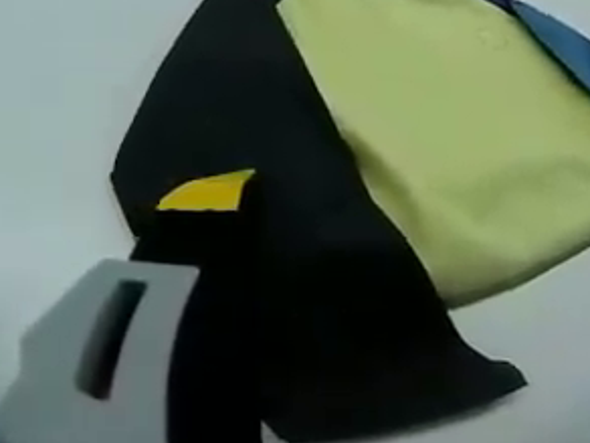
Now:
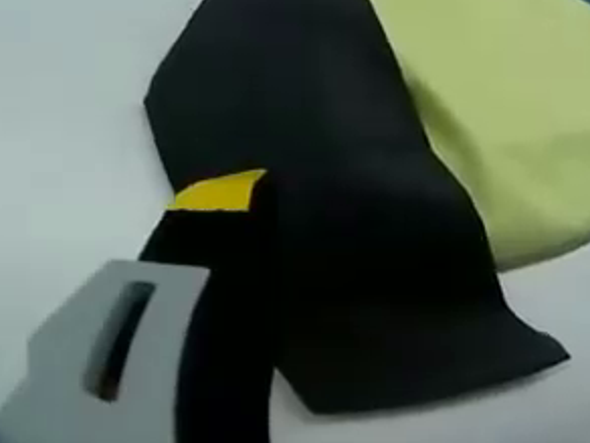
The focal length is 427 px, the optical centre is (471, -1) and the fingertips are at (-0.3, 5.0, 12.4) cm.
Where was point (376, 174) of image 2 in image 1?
[317, 228]
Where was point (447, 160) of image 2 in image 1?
[386, 208]
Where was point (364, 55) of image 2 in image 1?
[301, 113]
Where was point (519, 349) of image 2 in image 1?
[477, 378]
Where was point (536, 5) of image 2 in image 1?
[480, 41]
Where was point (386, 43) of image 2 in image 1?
[321, 101]
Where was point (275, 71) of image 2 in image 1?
[221, 137]
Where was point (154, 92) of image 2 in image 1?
[119, 167]
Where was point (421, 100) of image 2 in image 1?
[357, 152]
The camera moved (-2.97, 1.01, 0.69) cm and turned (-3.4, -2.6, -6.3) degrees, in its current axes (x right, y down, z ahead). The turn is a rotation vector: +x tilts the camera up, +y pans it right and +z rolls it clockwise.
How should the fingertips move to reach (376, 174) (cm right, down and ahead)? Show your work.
Same point in image 1: (317, 228)
Lens distortion: too large to triangulate
Depth ≈ 14.8 cm
Right of the camera ≈ -3.6 cm
Down from the camera ≈ 6.6 cm
From the fingertips = (right, down, depth) - fingertips = (-3.6, 6.6, 14.8) - (-0.3, 5.0, 12.4) = (-3.3, 1.6, 2.4) cm
If I closed now, would that point be between the fingertips? no
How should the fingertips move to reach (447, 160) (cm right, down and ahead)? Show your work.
Same point in image 1: (386, 208)
Lens distortion: too large to triangulate
Depth ≈ 17.2 cm
Right of the camera ≈ -1.0 cm
Down from the camera ≈ 6.9 cm
From the fingertips = (right, down, depth) - fingertips = (-1.0, 6.9, 17.2) - (-0.3, 5.0, 12.4) = (-0.7, 1.9, 4.8) cm
If I closed now, would that point be between the fingertips? no
